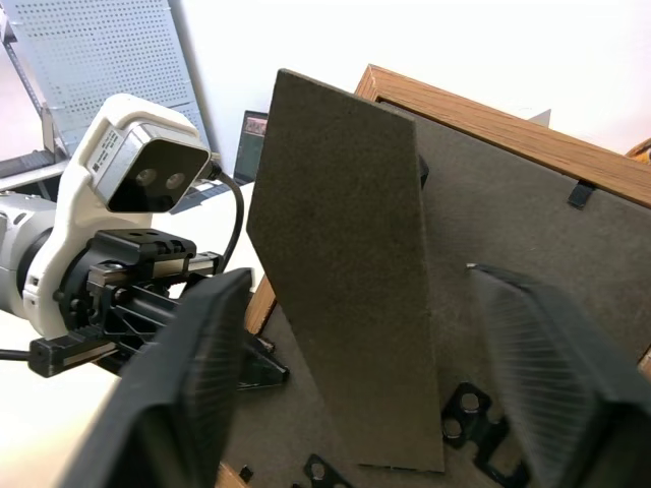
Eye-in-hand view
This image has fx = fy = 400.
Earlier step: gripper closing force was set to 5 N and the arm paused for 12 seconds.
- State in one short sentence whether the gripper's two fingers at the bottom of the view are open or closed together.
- The gripper's two fingers are open, with a wide gap between them.
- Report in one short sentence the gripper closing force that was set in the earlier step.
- The gripper closing force was set to 5 N.
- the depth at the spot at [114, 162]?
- 15.5 centimetres.
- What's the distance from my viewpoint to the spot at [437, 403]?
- 12.5 centimetres from the camera.
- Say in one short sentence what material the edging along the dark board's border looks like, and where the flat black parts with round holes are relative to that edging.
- The edging looks like wood, and the flat black parts with holes lie on the dark surface inside it.
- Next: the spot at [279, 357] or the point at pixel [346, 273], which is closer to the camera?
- The point at pixel [346, 273].
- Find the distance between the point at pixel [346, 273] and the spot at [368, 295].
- I get 0.9 centimetres.
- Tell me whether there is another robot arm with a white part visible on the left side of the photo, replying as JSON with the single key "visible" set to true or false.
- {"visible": true}
